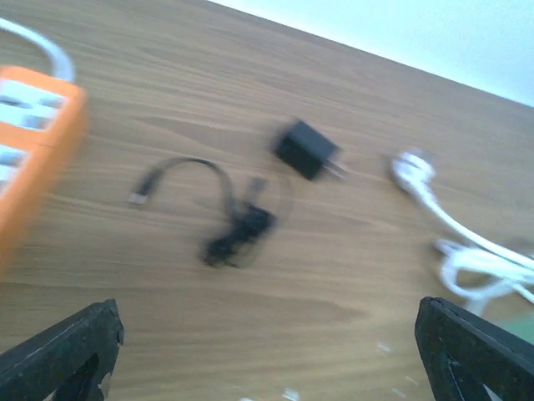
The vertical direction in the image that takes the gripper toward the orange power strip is up.
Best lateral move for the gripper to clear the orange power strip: right.
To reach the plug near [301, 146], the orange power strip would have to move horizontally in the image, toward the right.
